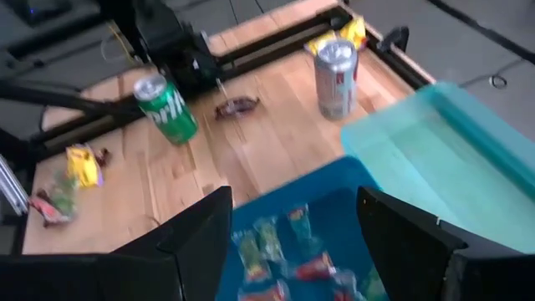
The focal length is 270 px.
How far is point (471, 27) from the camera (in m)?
1.747
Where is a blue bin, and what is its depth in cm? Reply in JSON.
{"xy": [323, 189], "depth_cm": 39.4}
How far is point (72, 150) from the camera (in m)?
0.509
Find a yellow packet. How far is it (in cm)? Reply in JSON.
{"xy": [354, 30], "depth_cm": 55.3}
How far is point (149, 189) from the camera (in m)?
0.471
